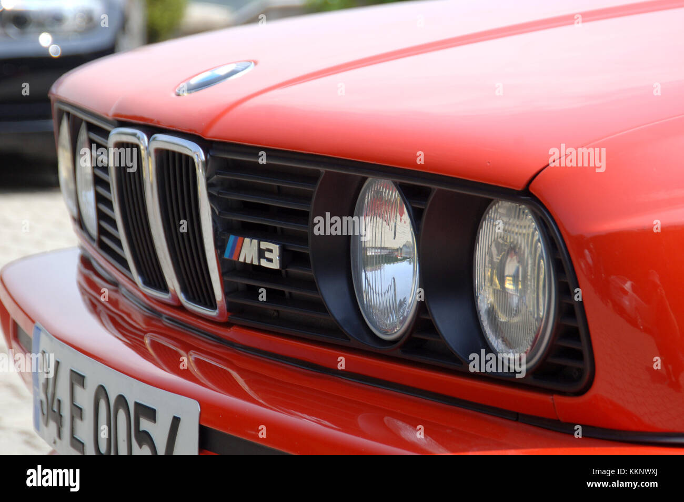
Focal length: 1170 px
- Tell me the actual length of the headlight lens at (513, 282). Report lengths in cm.
- 14.4 cm.
- Give me the depth of the black grille vent at (274, 224). Report lengths in cm.
- 116.3 cm.
